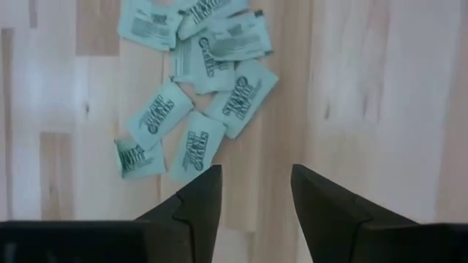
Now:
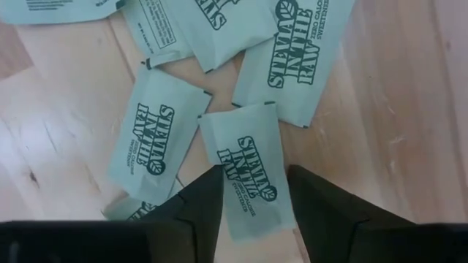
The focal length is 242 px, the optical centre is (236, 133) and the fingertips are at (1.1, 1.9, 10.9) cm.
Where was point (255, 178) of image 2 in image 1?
[197, 154]
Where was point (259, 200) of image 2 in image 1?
[192, 166]
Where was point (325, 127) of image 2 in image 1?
[242, 143]
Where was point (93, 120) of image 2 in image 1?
[133, 93]
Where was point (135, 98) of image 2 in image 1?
[159, 91]
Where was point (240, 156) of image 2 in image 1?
[198, 140]
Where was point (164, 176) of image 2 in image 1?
[154, 135]
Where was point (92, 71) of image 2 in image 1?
[144, 71]
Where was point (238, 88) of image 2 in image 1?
[209, 107]
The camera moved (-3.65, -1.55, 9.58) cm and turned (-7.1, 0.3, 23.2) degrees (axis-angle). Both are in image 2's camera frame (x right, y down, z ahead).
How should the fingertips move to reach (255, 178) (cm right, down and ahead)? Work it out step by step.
Match in image 1: (197, 154)
Lens distortion: small
Without the rotation = (197, 154) rotated by (7.1, -0.3, -23.2) degrees = (201, 139)
Disparity in x = 201 - 255 = -54 px
Pixels from centre = 201 - 236 = -35 px
Depth = (focal length · move right - pixels from centre · move ahead) / disparity = (242 · (-3.65) - (-35) · 9.58) / (-54) = (-883.3 - (-335.3)) / (-54) = -548 / (-54) = 10.1 cm
Right of the camera = (x - centre x) · depth / focal length = (255 - 236) · 10.1 / 242 = 0.8 cm
Down from the camera = (y - centre y) · depth / focal length = (178 - 133) · 10.1 / 242 = 1.9 cm
From the fingertips = (right, down, depth) - fingertips = (0.8, 1.9, 10.1) - (1.1, 1.9, 10.9) = (-0.3, 0.0, -0.8) cm
Between the fingers? yes
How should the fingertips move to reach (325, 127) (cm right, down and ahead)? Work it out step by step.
Match in image 1: (242, 143)
Lens distortion: small
Without the rotation = (242, 143) rotated by (7.1, -0.3, -23.2) degrees = (238, 111)
Disparity in x = 238 - 325 = -87 px
Pixels from centre = 238 - 236 = 2 px
Depth = (focal length · move right - pixels from centre · move ahead) / disparity = (242 · (-3.65) - 2 · 9.58) / (-87) = (-883.3 - 19.16) / (-87) = -902.46 / (-87) = 10.4 cm
Right of the camera = (x - centre x) · depth / focal length = (325 - 236) · 10.4 / 242 = 3.8 cm
Down from the camera = (y - centre y) · depth / focal length = (127 - 133) · 10.4 / 242 = -0.3 cm
From the fingertips = (right, down, depth) - fingertips = (3.8, -0.3, 10.4) - (1.1, 1.9, 10.9) = (2.7, -2.2, -0.5) cm
Between the fingers? no
